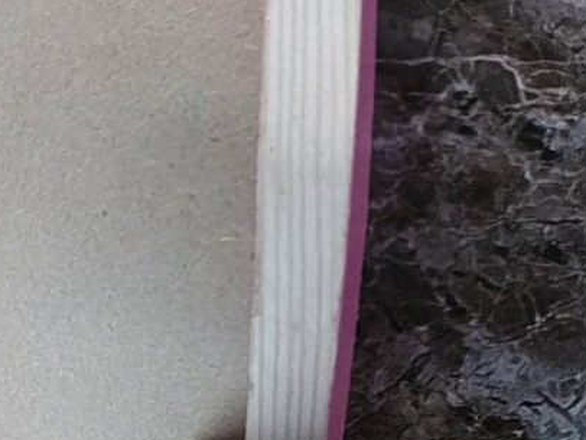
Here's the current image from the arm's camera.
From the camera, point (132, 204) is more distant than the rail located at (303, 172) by 21 millimetres.
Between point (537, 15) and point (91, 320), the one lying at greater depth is point (91, 320).
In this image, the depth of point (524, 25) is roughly 77 millimetres.
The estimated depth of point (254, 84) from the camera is 84 millimetres.
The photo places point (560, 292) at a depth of 81 millimetres.
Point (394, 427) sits 93 millimetres from the camera.
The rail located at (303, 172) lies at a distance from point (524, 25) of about 48 millimetres.
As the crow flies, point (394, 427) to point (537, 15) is 83 millimetres.
